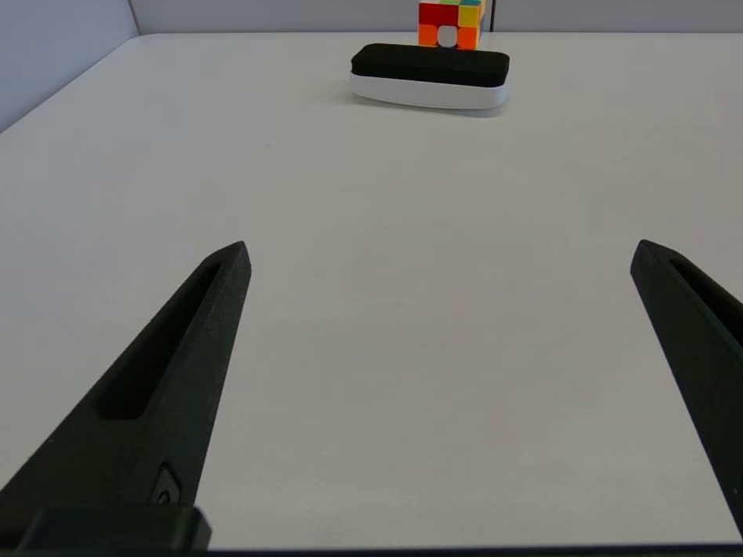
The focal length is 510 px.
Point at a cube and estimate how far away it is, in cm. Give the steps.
Position in the image: (459, 26)
Opposite edges: (418, 18), (481, 19)
Span in pixels = sqrt((481 - 418)**2 + (19 - 18)**2) = 63 px
Physical span ~ 5.8 cm
Distance = focal length * physical span / span in pixels = 510 * 5.8 / 63 = 47.0 cm
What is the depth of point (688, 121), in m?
0.397
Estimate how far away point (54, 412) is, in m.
0.201
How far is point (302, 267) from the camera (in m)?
0.267
